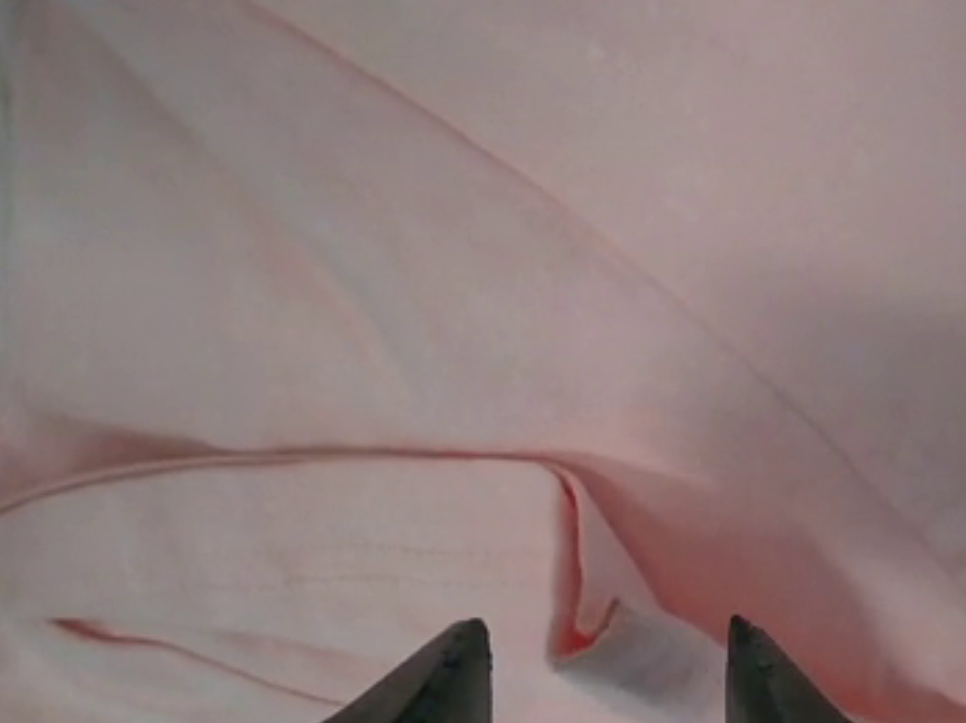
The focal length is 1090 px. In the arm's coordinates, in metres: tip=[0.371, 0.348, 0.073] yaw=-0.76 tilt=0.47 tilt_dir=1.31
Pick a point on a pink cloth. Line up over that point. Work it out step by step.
Pink cloth: pixel (599, 253)
Where the gripper would land: (616, 620)
Offset right in the picture ≈ -0.013 m
Offset up in the picture ≈ 0.041 m
Picture right, in the arm's axes = (cos(yaw), sin(yaw)) = (cos(-0.76), sin(-0.76)) = (0.725, -0.689)
Picture up, in the arm's axes = (-sin(yaw), cos(yaw)) = (0.689, 0.725)
Move = offset right × picture right + offset up × picture up = -0.013 × (0.725, -0.689) + 0.041 × (0.689, 0.725) = (0.019, 0.039) m
Target = tip + move = (0.371, 0.348) + (0.019, 0.039) = (0.390, 0.387) m
Length of the move = √(0.019² + 0.039²) = 0.043 m
Lined up before the move (within 0.02 m)? 0.043 ≥ 0.02, so no
